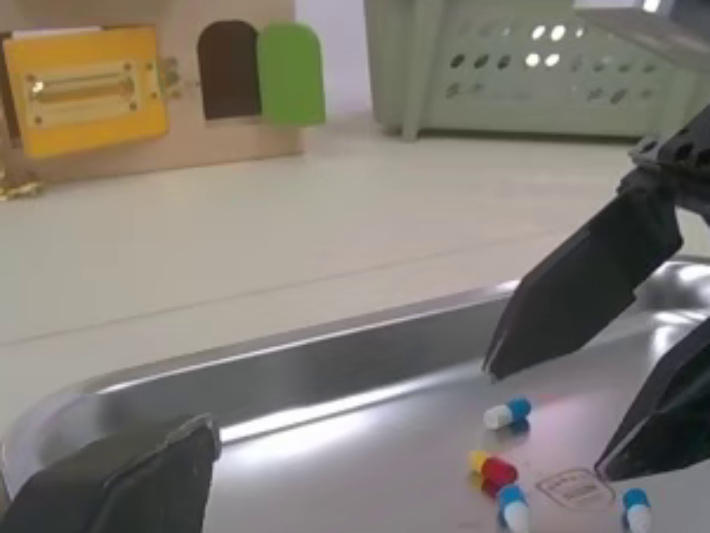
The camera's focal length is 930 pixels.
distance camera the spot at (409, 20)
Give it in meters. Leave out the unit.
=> 0.740
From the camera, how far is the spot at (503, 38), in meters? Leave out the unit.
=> 0.726
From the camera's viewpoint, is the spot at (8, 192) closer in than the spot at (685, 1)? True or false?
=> false
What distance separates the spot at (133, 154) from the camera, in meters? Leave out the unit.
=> 0.704
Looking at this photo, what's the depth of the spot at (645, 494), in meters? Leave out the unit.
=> 0.262
